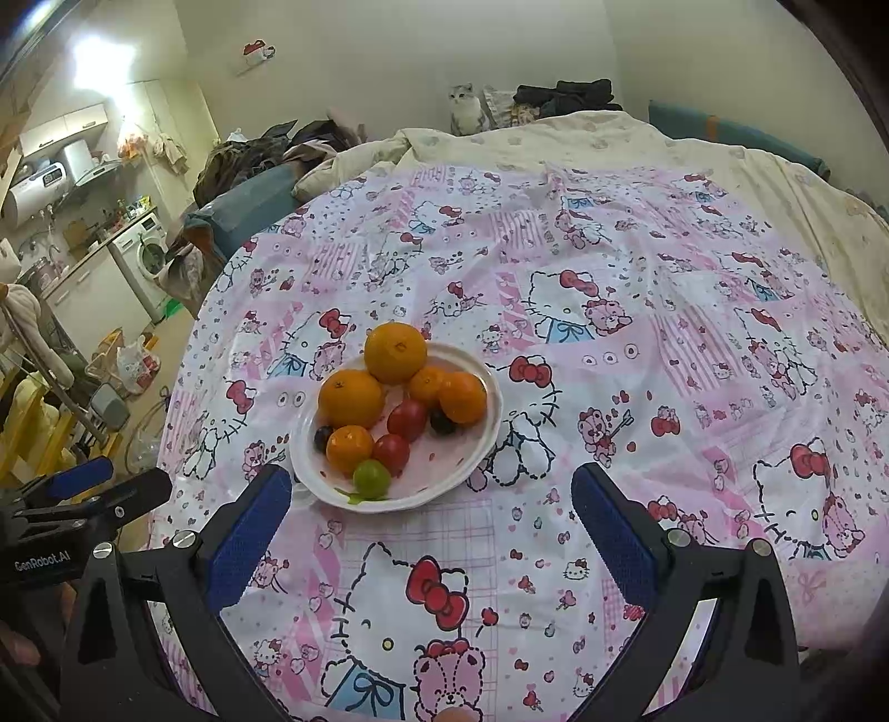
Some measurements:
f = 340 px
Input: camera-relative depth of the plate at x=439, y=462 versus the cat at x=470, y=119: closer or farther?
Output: closer
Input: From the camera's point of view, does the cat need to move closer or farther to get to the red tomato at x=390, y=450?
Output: closer
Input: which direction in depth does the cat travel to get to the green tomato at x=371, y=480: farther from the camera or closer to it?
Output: closer
